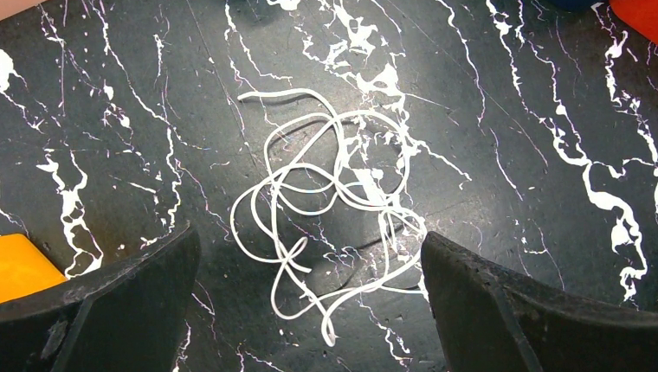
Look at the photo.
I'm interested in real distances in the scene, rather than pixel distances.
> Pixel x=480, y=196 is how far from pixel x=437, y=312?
14.9 centimetres
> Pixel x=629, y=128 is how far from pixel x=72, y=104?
37.8 centimetres
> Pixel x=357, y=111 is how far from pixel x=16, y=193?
22.9 centimetres
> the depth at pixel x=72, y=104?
23.6 centimetres
